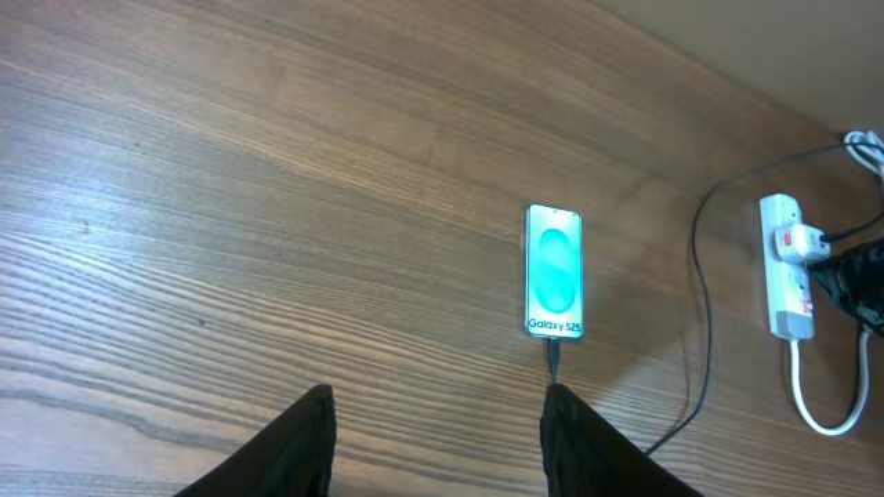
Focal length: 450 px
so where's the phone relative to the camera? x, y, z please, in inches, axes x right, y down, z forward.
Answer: [4.9, -1.0, 19.7]
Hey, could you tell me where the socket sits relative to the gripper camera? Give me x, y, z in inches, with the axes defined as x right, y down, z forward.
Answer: [18.4, 2.9, 23.4]
